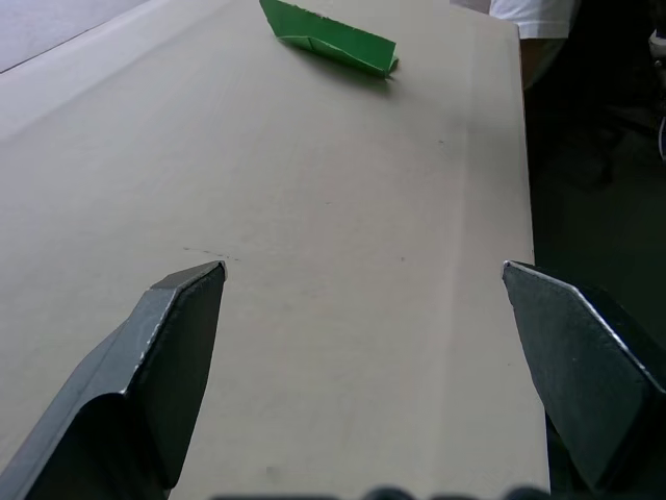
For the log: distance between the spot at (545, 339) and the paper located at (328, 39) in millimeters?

approximately 358 millimeters

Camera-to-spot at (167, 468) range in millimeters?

approximately 66 millimeters

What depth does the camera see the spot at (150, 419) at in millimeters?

approximately 61 millimeters

